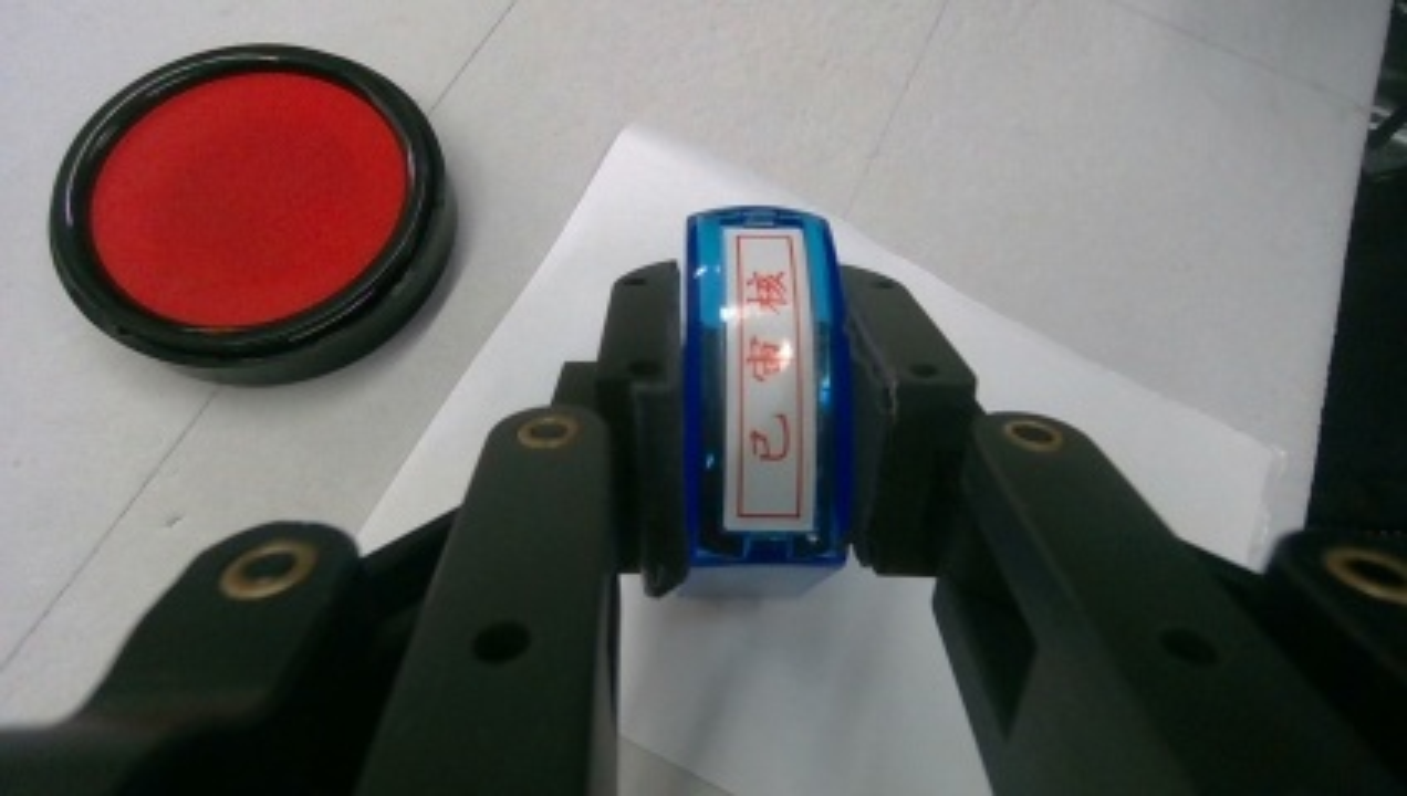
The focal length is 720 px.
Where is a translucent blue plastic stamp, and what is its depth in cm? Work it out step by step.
Pixel: (764, 336)
Edge pixels: (768, 207), (768, 562)
Size in pixels = 562 − 207 = 355 px
Real size ≈ 5.1 cm
Depth = focal length × real size ÷ size in pixels = 720 × 5.1 ÷ 355 = 10.3 cm
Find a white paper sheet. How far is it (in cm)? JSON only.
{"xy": [788, 694], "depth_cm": 12.1}
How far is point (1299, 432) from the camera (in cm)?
14.6
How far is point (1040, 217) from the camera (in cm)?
15.9
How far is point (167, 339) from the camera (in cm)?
12.0
